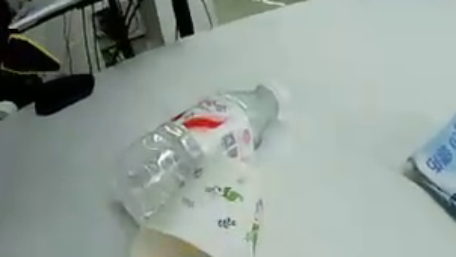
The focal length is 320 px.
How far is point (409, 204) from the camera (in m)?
0.209
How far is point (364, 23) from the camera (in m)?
0.519
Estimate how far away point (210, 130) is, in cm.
23.2
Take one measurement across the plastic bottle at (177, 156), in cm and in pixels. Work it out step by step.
True size ≈ 16.1 cm
Edges: (118, 193), (277, 97)
Size in pixels = √((277 − 118)² + (193 − 97)²) = 186 px
